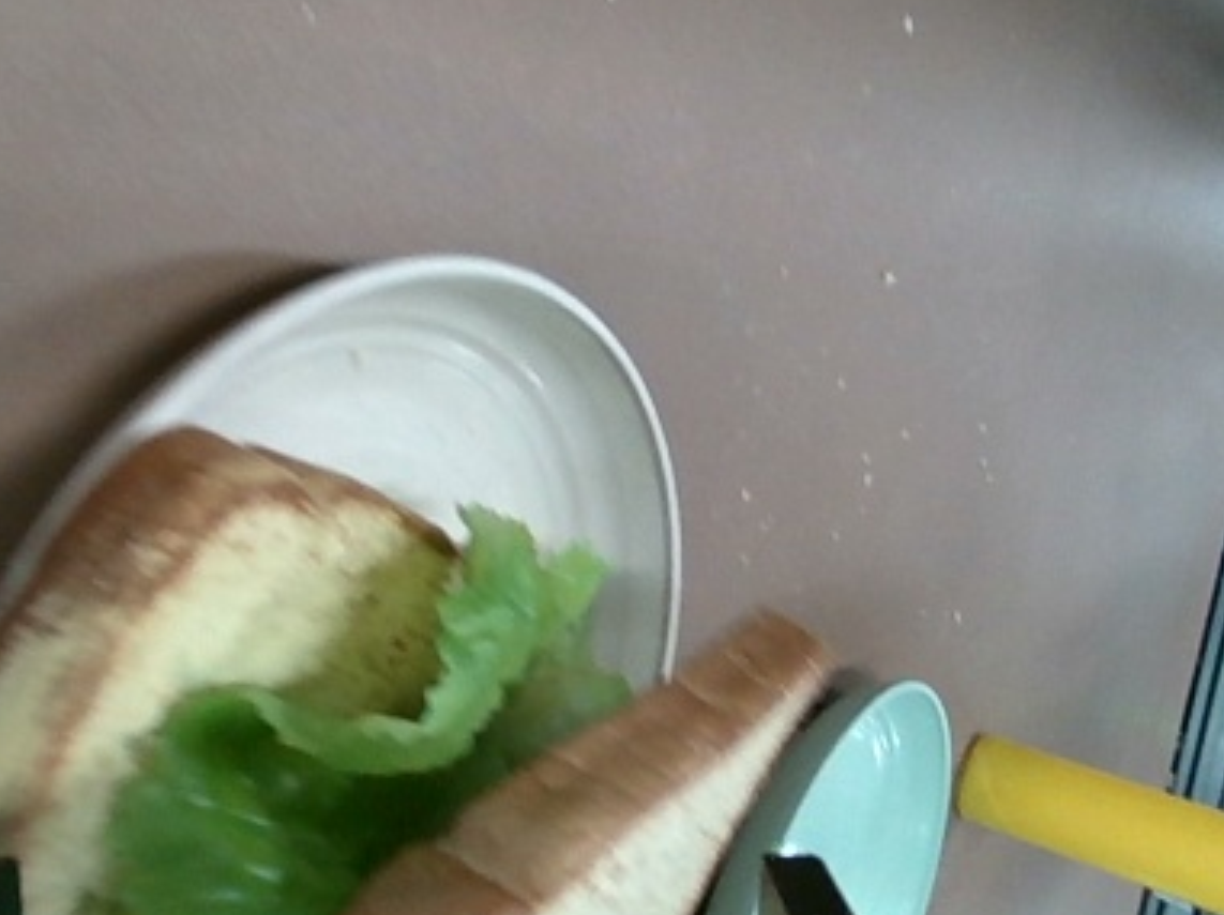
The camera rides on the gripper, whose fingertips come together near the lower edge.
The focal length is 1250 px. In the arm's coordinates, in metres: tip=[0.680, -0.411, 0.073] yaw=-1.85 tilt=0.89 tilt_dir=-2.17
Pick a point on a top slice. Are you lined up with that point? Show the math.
Top slice: pixel (541, 900)
Spot straight below the gripper: (243, 791)
Gap right in the picture ≈ 0.023 m
Gap up in the picture ≈ -0.014 m
Picture right, in the arm's axes = (cos(yaw), sin(yaw)) = (cos(-1.85), sin(-1.85)) = (-0.276, -0.961)
Picture up, in the arm's axes = (-sin(yaw), cos(yaw)) = (0.961, -0.276)
Move = gap right * picture right + gap up * picture up = 0.023 * (-0.276, -0.961) + (-0.014) * (0.961, -0.276) = (-0.020, -0.018) m
Target = tip + move = (0.680, -0.411) + (-0.020, -0.018) = (0.660, -0.429) m
Distance to move = sqrt((-0.020)^2 + (-0.018)^2) = 0.027 m
Lined up (within 0.02 m)? 0.027 >= 0.02, so no
